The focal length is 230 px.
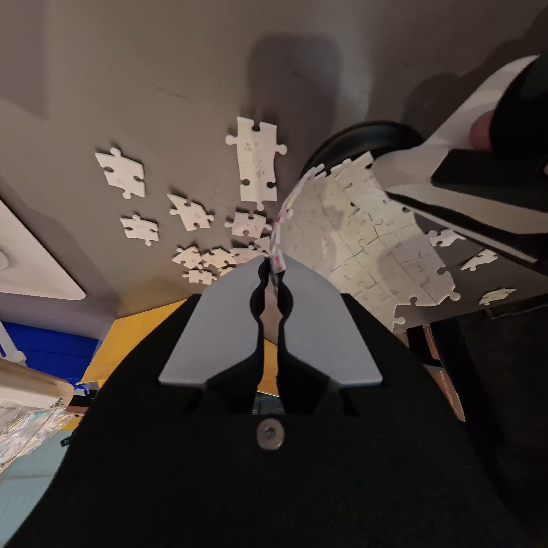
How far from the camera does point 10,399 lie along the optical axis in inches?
7.64

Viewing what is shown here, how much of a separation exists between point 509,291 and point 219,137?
37.6 cm

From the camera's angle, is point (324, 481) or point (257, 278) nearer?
point (324, 481)

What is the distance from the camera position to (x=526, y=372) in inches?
11.71

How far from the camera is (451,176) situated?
8.7cm

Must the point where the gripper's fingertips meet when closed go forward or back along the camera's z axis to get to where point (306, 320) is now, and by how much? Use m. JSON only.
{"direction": "back", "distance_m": 0.061}

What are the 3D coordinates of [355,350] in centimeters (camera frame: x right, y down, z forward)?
(2.5, 2.4, 7.1)

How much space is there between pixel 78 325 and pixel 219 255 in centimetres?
37.9

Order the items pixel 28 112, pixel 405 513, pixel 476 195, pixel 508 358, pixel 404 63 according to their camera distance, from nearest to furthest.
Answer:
pixel 405 513
pixel 476 195
pixel 404 63
pixel 28 112
pixel 508 358

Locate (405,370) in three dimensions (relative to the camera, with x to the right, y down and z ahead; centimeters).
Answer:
(3.8, 2.8, 6.6)

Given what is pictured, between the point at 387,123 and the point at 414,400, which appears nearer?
the point at 414,400

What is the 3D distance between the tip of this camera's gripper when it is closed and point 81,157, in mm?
150

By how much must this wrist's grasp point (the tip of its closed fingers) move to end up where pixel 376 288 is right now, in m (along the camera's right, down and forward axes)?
(0.084, 0.021, 0.043)

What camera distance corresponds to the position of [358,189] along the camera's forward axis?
0.17m

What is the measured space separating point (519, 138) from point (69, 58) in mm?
195

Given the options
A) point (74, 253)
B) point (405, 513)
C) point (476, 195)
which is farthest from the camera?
point (74, 253)

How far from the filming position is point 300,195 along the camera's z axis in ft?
0.49

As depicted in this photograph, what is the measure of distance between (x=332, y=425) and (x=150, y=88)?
0.17 m

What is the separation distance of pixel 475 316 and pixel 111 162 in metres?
0.48

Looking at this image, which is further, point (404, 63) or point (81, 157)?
point (81, 157)

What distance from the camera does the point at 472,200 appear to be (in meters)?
0.09

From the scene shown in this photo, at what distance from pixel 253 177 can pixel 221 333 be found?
0.416ft

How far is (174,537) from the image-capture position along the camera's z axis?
37 mm

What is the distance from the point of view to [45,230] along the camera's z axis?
0.720ft

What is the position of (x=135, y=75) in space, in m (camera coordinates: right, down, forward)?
(-0.073, -0.104, 0.121)

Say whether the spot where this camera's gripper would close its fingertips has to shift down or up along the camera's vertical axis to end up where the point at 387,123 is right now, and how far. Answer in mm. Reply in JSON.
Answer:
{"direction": "up", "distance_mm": 78}

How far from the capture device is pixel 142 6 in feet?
0.33
